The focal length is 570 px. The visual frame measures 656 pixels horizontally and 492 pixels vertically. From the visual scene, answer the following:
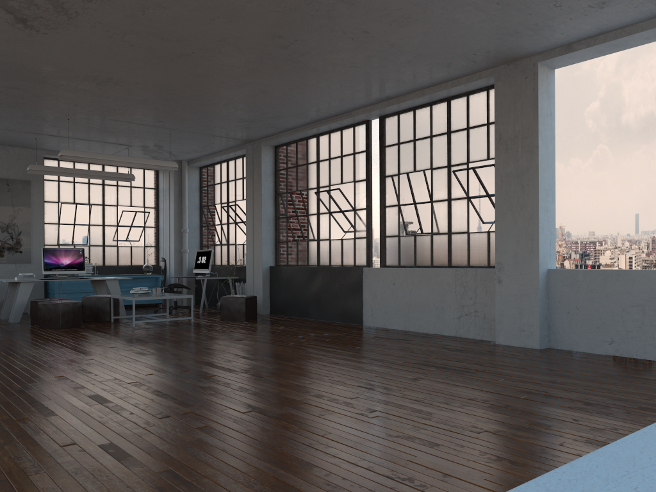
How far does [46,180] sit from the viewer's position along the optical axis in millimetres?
11783

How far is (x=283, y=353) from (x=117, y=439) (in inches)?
117

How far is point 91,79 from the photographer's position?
7.07 meters

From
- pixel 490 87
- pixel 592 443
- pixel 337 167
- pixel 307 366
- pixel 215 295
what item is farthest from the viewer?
pixel 215 295

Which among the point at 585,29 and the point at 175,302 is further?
the point at 175,302

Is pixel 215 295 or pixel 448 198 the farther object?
pixel 215 295

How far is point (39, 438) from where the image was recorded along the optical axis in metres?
3.19

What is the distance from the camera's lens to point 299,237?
1027 cm

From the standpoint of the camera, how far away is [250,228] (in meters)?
10.9

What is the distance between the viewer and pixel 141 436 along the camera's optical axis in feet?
10.5

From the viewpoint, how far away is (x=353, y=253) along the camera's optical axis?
29.9 ft

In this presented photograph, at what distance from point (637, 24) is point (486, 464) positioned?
4806mm

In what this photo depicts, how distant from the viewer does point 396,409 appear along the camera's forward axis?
3.77 metres

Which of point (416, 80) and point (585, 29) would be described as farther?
point (416, 80)

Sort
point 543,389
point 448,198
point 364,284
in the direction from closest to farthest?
point 543,389 → point 448,198 → point 364,284

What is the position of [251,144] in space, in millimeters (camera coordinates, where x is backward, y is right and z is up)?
(-10817, -1458, 2236)

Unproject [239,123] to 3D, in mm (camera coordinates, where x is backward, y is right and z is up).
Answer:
(-9375, -1465, 2276)

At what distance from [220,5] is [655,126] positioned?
31.2 metres

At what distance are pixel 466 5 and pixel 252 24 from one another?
6.57ft

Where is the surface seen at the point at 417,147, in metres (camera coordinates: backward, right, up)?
(-8.05, 1.27, 1.62)

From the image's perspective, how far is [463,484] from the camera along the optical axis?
2.50 metres

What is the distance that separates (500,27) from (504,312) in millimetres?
3099

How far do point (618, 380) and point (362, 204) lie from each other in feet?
16.5
